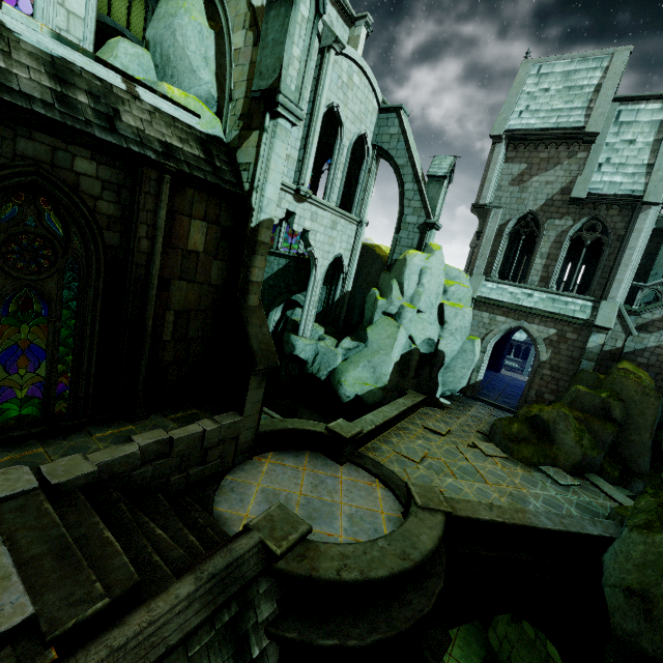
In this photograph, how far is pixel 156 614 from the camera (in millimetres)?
4344

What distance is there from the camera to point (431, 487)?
899 cm

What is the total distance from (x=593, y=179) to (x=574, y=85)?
6126mm

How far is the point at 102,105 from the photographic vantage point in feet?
20.8

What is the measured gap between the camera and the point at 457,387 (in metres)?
19.0

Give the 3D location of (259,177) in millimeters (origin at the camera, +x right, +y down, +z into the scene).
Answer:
(-1836, -3923, 8453)

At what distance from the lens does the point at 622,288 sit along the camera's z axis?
17375 mm

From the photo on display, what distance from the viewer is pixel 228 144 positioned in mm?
9062

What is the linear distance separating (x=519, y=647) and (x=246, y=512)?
11907 millimetres

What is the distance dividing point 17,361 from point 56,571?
6.91 meters

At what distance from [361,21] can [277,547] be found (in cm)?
2627

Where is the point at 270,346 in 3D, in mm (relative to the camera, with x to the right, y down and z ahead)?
(-1691, 419, 9250)

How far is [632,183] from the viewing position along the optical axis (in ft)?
56.2

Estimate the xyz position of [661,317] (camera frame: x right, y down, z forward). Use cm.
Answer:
(1717, -73, 1725)

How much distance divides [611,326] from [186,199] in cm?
2005

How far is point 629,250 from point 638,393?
24.5 feet

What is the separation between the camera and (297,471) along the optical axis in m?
9.84

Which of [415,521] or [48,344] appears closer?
[48,344]

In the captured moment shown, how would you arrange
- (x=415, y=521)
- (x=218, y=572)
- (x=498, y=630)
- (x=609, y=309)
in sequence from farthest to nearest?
(x=609, y=309), (x=498, y=630), (x=415, y=521), (x=218, y=572)

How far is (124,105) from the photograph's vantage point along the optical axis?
6.79 metres

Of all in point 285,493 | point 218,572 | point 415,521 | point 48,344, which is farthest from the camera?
point 285,493

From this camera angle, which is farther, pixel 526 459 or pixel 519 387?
pixel 519 387

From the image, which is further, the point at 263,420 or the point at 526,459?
the point at 526,459
